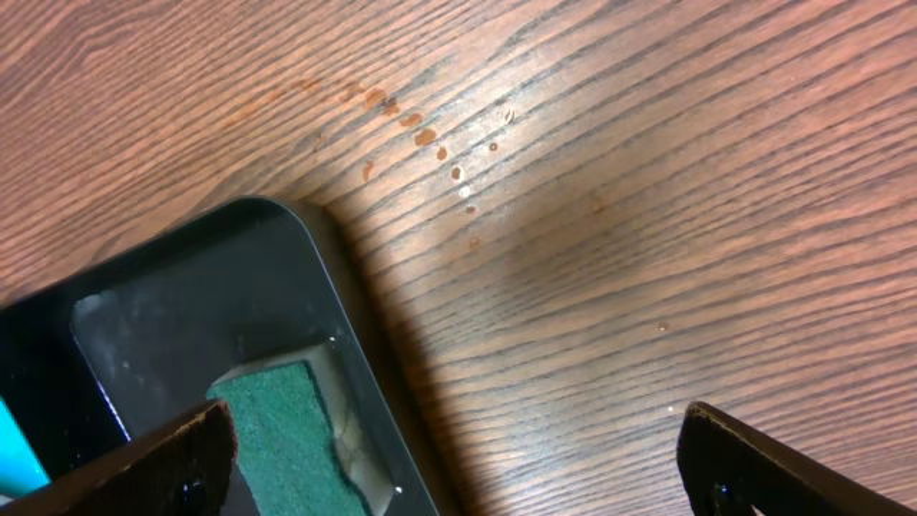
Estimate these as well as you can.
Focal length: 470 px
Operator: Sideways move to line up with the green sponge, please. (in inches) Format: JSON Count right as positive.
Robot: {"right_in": -3.1}
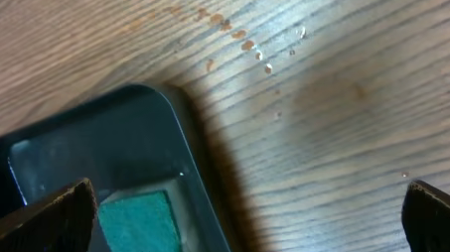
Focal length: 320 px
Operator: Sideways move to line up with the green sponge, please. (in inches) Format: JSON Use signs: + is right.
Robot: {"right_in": -3.0}
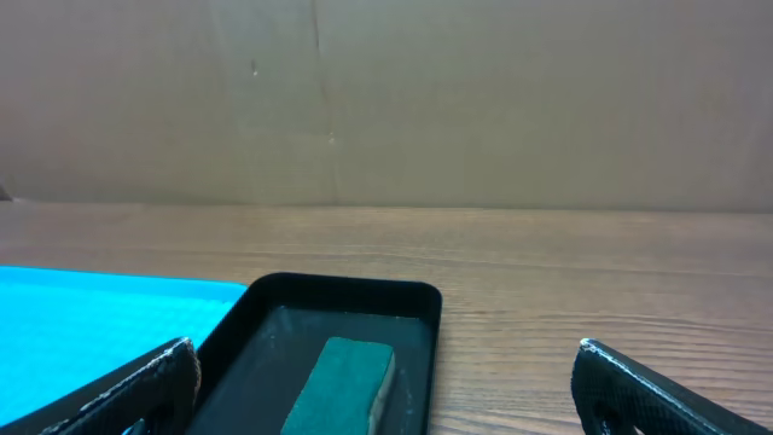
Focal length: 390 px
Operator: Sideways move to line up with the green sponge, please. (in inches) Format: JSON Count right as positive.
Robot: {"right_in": -1.2}
